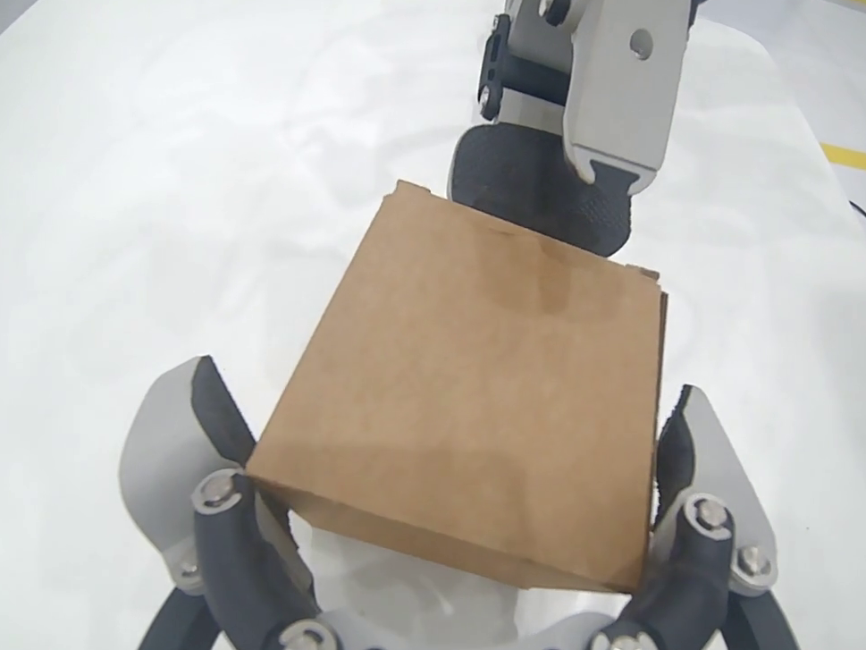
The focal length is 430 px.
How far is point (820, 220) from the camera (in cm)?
28.5
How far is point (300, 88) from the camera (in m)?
0.25
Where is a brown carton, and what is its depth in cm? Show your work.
Position in the image: (465, 412)
Opposite edges: (313, 336), (652, 463)
Span in the image = sqrt((652 - 313)^2 + (463 - 336)^2) = 362 px
Real span ≈ 7.9 cm
Distance = focal length * real span / span in the image = 430 * 7.9 / 362 = 9.4 cm
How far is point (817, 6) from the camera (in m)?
1.98
